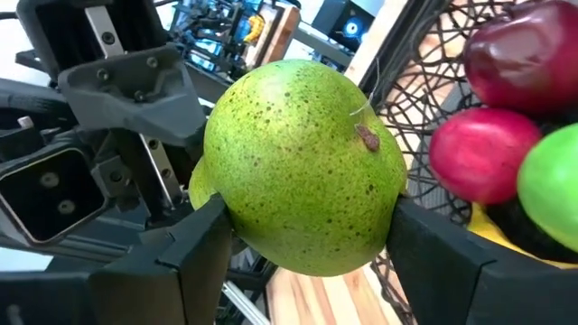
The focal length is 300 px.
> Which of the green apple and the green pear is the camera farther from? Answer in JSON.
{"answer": "green apple"}
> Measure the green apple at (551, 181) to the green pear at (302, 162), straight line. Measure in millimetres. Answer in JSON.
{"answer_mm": 173}
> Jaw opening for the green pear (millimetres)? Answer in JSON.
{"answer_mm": 67}
